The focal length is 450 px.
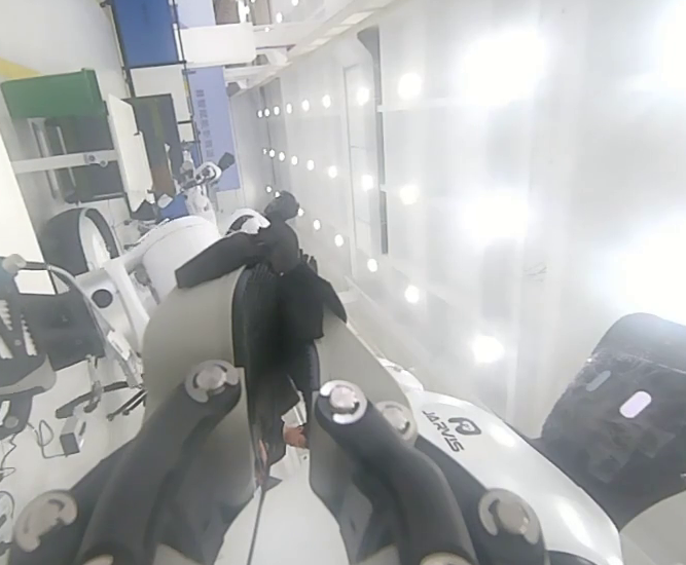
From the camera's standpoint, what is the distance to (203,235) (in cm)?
37.9

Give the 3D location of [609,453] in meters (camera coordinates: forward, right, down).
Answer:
(0.574, 0.301, 0.199)

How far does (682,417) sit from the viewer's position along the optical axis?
0.56 meters

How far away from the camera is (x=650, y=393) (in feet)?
1.89

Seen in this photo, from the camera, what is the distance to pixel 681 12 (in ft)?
14.49

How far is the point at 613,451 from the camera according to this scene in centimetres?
57.2

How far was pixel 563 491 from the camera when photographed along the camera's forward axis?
51.0 centimetres

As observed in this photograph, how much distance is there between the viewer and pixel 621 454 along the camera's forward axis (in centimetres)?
56.9

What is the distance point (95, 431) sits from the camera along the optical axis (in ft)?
9.10

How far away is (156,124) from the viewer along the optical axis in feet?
10.28
